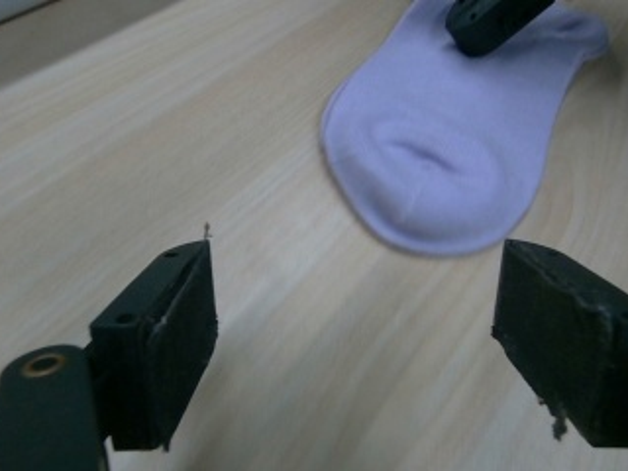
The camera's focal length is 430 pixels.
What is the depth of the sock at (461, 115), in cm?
18.2
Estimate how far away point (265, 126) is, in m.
0.16
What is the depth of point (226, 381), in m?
0.11
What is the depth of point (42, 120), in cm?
14.6
